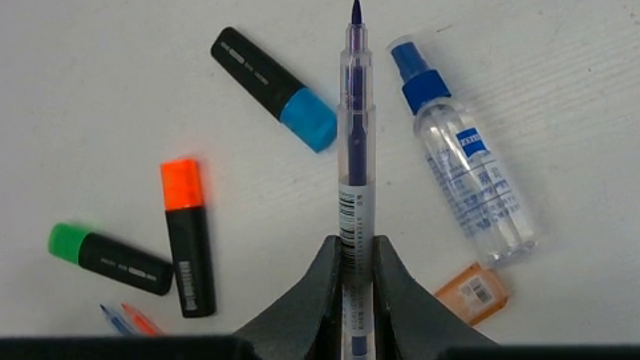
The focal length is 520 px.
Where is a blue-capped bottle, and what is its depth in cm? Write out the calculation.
Location: (489, 210)
Opposite edges: (397, 39), (513, 255)
Apparent size = sqrt((513 - 397)^2 + (255 - 39)^2) = 245 px
Real size: about 12.9 cm
Depth = focal length * real size / apparent size = 520 * 12.9 / 245 = 27.4 cm
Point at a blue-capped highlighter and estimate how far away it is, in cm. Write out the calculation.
Location: (291, 102)
Opposite edges: (261, 104), (289, 72)
Apparent size = sqrt((289 - 261)^2 + (104 - 72)^2) = 43 px
Real size: about 2.6 cm
Depth = focal length * real size / apparent size = 520 * 2.6 / 43 = 31.4 cm
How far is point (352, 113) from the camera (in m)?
0.131
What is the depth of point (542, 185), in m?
0.275
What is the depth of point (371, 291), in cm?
14.6
